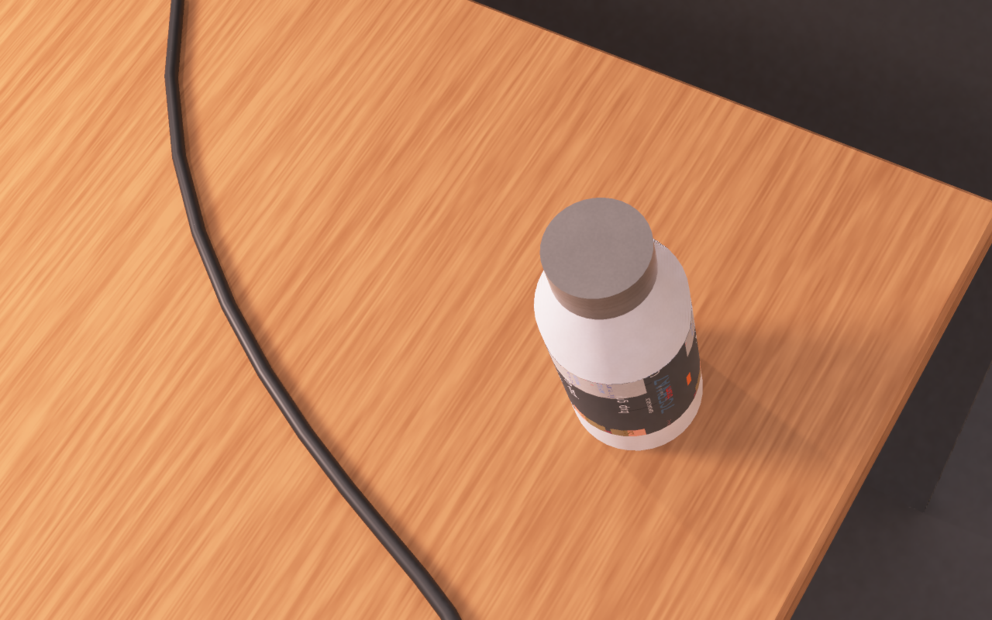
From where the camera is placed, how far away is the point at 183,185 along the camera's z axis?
0.47m

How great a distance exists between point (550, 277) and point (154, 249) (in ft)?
0.72

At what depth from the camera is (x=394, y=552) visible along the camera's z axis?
0.38 metres

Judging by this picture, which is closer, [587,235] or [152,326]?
[587,235]

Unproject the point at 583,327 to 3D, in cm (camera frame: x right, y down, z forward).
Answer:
(2.4, 0.5, 31.3)

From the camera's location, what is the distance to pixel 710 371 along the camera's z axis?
39.0cm

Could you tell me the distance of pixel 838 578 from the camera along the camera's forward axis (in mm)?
1095

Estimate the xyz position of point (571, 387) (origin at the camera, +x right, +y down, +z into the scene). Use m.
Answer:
(0.023, 0.024, 0.351)

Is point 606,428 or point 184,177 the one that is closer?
point 606,428

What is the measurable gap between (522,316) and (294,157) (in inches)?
4.83

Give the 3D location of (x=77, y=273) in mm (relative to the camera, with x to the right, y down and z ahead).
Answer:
(-169, -15, 465)

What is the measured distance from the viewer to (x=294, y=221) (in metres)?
0.45

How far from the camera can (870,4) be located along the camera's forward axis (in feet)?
1.75

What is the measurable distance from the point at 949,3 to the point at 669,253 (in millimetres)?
259

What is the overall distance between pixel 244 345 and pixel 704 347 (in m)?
0.17

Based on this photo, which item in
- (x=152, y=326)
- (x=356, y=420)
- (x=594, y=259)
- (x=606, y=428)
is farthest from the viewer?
(x=152, y=326)

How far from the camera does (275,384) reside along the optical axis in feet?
1.37

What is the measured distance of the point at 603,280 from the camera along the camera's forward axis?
29.8 centimetres

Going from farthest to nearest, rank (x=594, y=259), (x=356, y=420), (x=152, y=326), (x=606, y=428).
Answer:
(x=152, y=326) > (x=356, y=420) > (x=606, y=428) > (x=594, y=259)

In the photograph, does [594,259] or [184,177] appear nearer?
[594,259]

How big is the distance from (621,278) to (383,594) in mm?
150

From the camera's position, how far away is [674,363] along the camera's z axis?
0.33m

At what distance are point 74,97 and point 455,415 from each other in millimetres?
237
